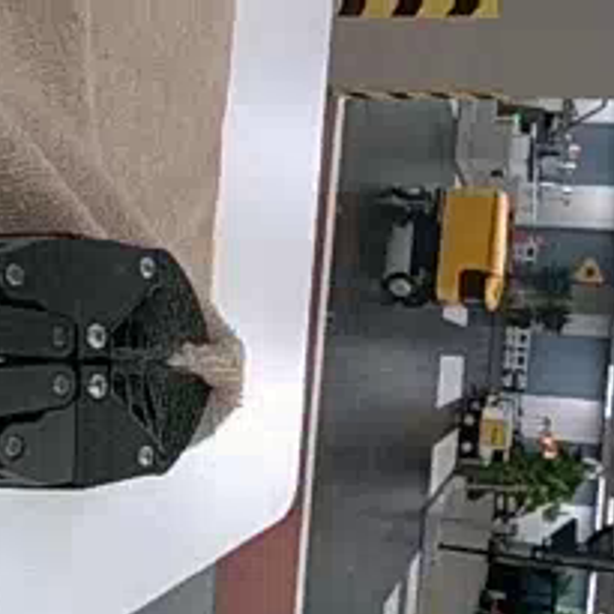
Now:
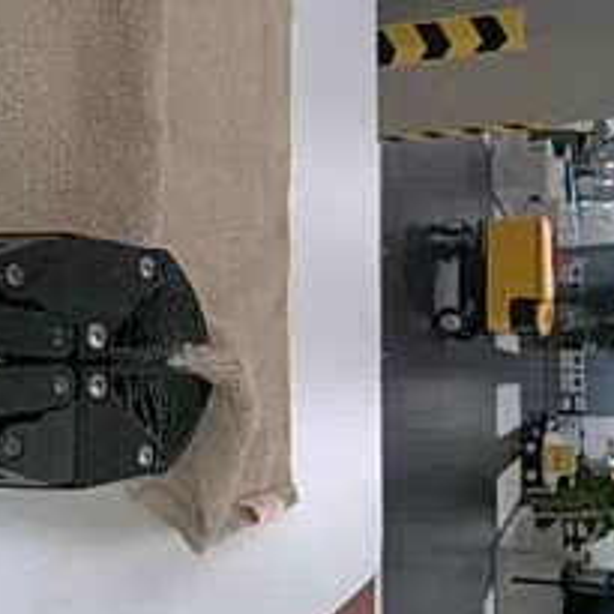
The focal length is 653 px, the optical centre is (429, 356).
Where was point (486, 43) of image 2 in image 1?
[459, 7]
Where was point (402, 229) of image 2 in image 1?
[361, 187]
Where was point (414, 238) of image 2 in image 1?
[371, 198]
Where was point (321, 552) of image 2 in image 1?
[232, 491]
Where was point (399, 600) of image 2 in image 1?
[324, 558]
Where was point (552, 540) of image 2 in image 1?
[482, 512]
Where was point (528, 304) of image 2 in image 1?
[479, 276]
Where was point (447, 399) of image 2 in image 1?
[390, 365]
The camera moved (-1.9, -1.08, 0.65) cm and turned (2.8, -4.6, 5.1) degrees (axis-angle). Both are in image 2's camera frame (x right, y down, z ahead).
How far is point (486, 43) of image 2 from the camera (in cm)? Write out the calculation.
Match in image 1: (459, 7)
Lens distortion: small
With the camera's turn undone = (459, 7) rotated by (-2.8, 4.6, -5.1) degrees = (481, 42)
Disparity in x = 481 - 486 = -5 px, too small to triangulate
Estimated depth ≈ 211.7 cm
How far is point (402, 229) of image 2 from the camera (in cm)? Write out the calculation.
Match in image 1: (361, 187)
Lens distortion: small
With the camera's turn undone = (361, 187) rotated by (-2.8, 4.6, -5.1) degrees = (401, 226)
Disparity in y = 226 - 229 = -3 px, too small to triangulate
Estimated depth ≈ 360.0 cm
